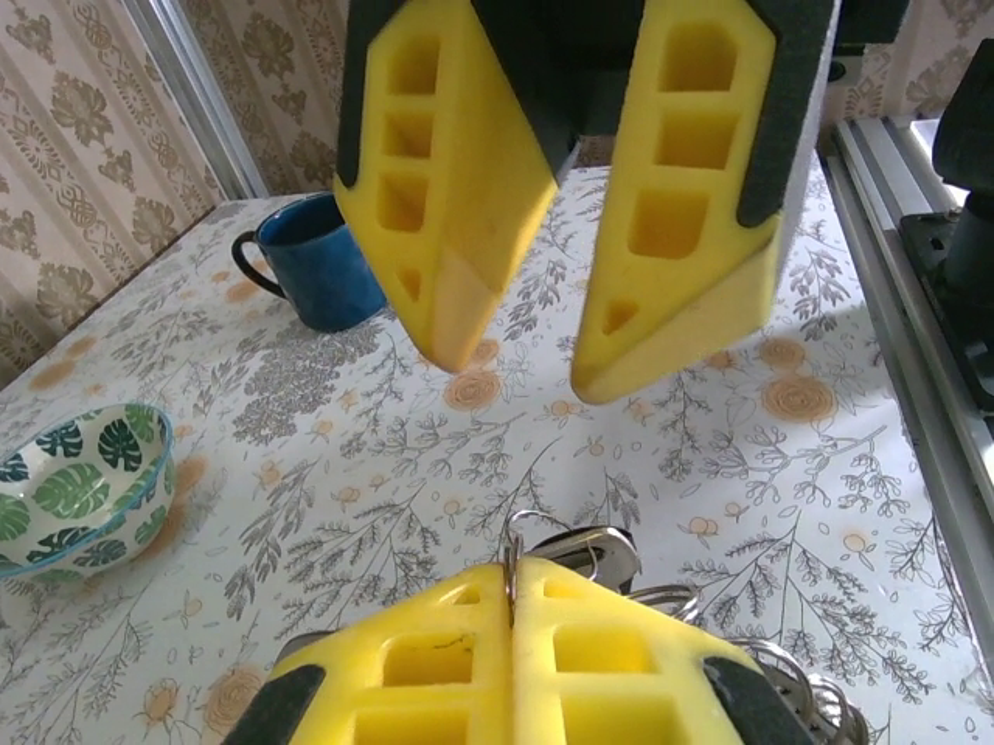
Would the blue mug be in the half of this photo touching the neighbouring image if the neighbour went on the right?

no

Would nudging the camera leftward bring the blue mug closer to the middle of the view?

yes

